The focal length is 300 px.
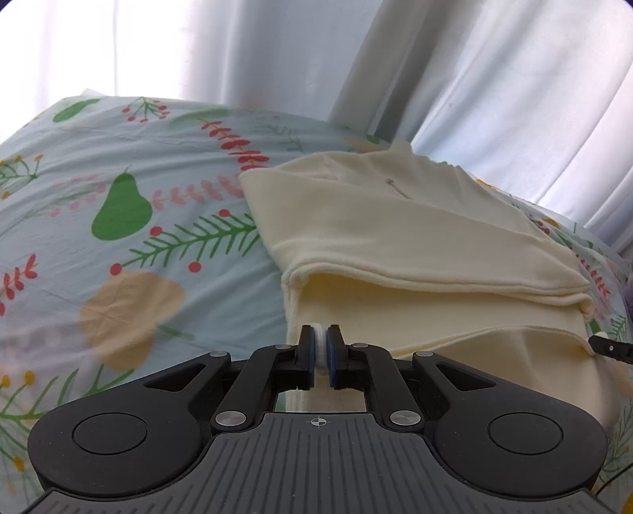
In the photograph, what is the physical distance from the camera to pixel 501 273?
259 millimetres

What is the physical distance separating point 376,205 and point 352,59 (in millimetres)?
227

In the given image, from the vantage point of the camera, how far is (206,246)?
21.8 cm

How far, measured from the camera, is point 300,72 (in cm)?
34.9

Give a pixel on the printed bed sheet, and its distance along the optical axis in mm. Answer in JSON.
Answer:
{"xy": [119, 166], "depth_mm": 247}

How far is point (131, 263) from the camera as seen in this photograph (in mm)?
190

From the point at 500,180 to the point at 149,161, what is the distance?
586 millimetres

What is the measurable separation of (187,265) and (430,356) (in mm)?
176

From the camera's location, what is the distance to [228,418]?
0.060 meters

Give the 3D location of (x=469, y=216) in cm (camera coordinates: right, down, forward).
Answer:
(19.0, -5.8, 33.5)

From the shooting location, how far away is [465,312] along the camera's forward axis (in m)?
0.228

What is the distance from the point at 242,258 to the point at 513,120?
0.489 metres

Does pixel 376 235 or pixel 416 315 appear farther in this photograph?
pixel 376 235

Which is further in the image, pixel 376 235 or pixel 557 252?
pixel 557 252

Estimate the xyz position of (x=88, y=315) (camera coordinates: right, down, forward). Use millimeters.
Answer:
(-156, 36, 155)

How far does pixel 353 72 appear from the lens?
33.6 centimetres

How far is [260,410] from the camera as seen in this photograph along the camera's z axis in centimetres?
6.6

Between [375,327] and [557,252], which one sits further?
[557,252]
